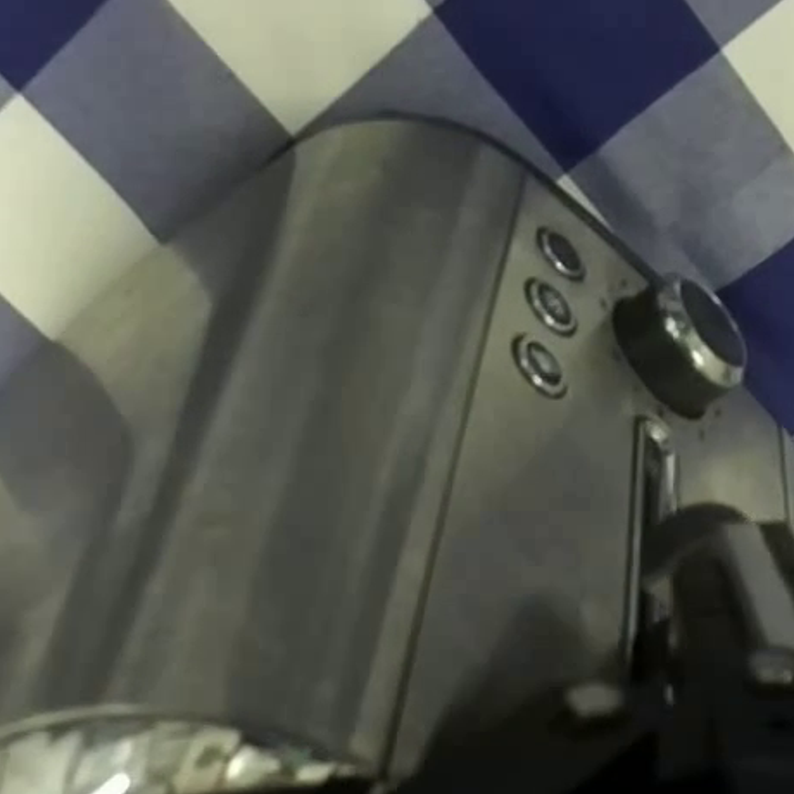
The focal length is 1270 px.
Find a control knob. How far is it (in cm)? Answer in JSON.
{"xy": [699, 342], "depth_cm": 22.9}
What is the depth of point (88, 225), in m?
0.279
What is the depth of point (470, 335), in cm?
19.9
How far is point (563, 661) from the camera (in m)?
0.170
